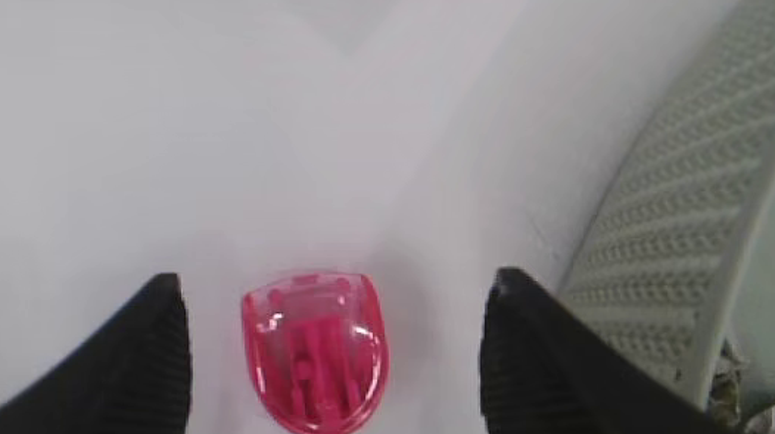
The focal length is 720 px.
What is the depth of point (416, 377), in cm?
20.9
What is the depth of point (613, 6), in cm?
24.6
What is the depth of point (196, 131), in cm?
21.3
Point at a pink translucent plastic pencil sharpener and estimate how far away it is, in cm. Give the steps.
Position in the image: (313, 328)
Edge pixels: (249, 371), (386, 343)
Apparent size = sqrt((386 - 249)^2 + (371 - 343)^2) = 140 px
True size ≈ 3.7 cm
Depth = focal length * true size / apparent size = 720 * 3.7 / 140 = 19.0 cm
